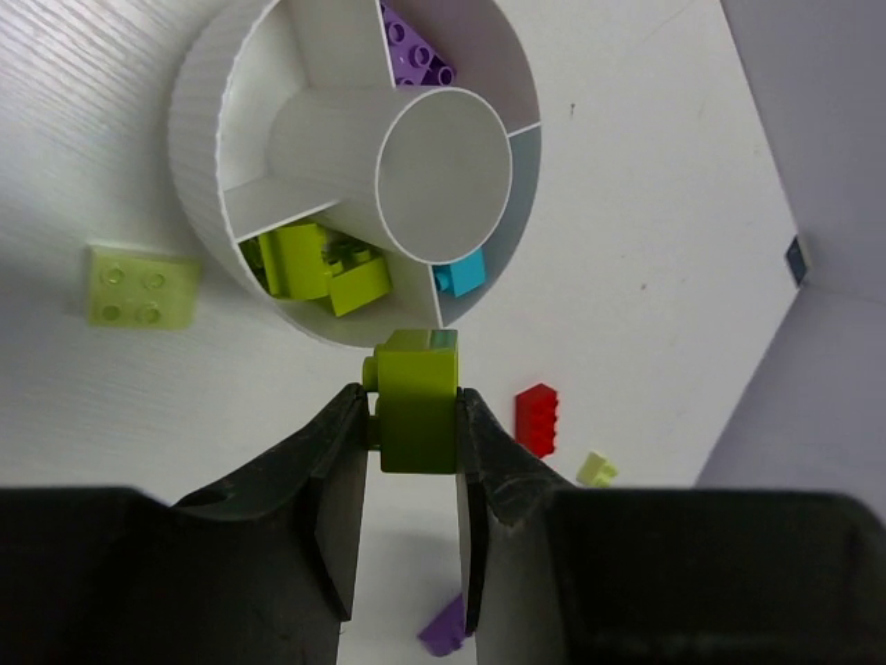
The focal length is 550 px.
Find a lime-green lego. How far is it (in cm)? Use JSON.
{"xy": [136, 290], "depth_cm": 23.5}
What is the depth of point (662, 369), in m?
0.604
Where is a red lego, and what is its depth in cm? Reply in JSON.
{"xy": [536, 402], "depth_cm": 44.9}
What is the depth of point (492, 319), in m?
0.408
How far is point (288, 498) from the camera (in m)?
0.073
